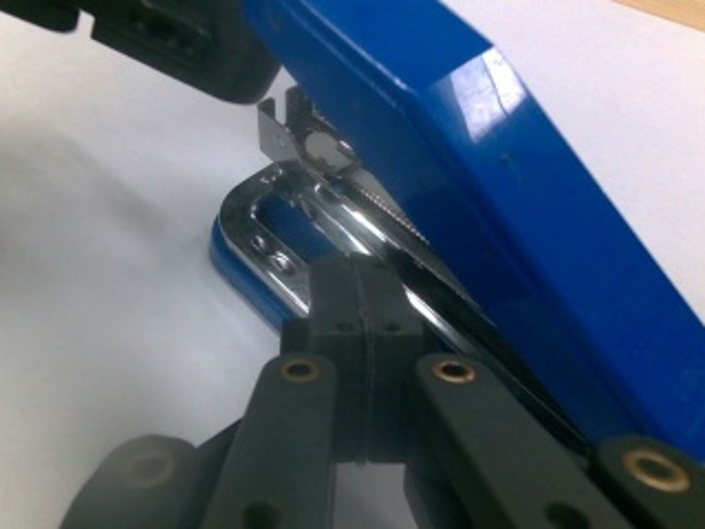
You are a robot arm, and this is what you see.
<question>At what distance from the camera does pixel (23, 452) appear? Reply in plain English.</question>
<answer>Roughly 9.9 centimeters.</answer>
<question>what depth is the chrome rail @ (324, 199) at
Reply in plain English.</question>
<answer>11.5 centimeters, roughly.</answer>
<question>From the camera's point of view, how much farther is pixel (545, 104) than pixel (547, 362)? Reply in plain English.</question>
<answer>11.2 centimeters farther.</answer>
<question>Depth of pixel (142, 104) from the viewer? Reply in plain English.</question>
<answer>The camera is 17.5 centimeters from pixel (142, 104).</answer>
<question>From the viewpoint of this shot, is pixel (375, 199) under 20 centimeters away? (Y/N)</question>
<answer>Y</answer>
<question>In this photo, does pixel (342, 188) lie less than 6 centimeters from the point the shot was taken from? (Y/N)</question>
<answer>N</answer>
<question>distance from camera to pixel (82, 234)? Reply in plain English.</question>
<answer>About 13.6 centimeters.</answer>
